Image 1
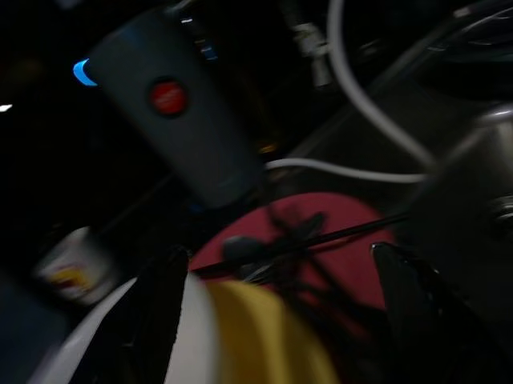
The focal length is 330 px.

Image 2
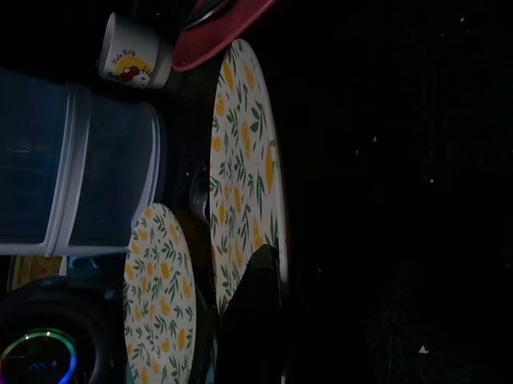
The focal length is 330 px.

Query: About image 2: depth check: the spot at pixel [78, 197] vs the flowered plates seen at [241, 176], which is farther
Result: the spot at pixel [78, 197]
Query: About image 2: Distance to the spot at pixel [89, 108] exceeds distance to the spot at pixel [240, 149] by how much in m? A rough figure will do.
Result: 0.18 meters
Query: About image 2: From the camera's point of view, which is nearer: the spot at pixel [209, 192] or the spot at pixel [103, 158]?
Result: the spot at pixel [209, 192]
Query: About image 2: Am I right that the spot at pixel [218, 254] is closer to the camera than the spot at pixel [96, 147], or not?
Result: yes
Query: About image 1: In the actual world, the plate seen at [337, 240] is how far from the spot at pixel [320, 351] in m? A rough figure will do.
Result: 0.09 meters
